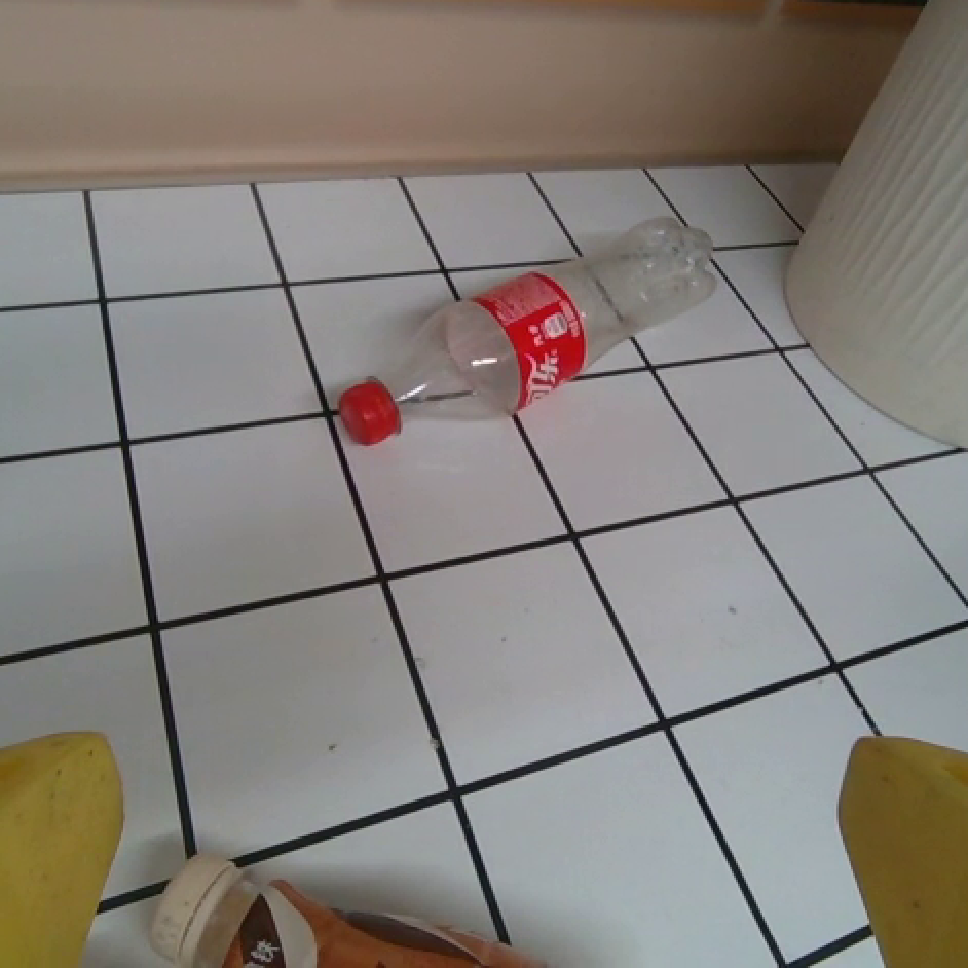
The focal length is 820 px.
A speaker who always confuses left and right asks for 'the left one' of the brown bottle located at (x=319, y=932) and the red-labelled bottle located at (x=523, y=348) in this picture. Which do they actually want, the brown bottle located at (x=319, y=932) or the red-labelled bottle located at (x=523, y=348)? the red-labelled bottle
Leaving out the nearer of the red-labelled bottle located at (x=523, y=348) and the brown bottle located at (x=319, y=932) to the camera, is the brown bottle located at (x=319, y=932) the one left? no
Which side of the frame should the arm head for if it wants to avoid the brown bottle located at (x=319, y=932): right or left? right
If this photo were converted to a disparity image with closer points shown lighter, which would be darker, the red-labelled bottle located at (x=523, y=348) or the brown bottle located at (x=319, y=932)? the red-labelled bottle
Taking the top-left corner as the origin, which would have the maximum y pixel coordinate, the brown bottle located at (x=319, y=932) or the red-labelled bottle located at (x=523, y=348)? the brown bottle
